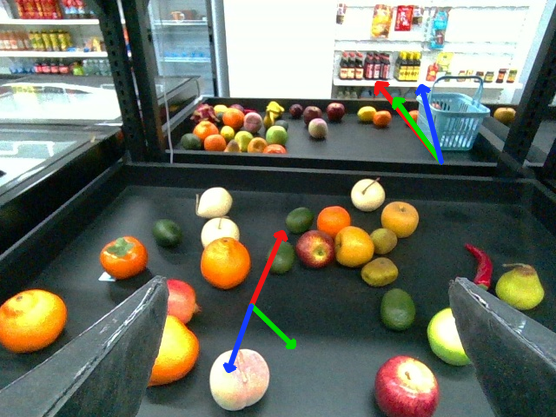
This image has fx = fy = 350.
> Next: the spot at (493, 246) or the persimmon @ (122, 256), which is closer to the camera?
The persimmon @ (122, 256)
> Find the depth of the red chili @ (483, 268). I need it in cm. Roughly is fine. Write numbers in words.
Seventy-six centimetres
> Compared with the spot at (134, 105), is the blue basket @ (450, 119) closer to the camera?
No
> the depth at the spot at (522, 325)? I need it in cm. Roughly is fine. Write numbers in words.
Eight centimetres
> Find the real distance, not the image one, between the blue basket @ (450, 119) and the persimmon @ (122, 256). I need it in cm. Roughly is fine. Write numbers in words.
One hundred forty-four centimetres
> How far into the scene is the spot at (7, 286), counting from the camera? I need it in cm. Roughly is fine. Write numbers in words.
Sixty-eight centimetres
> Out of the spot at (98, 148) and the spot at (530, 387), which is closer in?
The spot at (530, 387)
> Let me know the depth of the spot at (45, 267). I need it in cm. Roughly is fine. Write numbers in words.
Seventy-seven centimetres
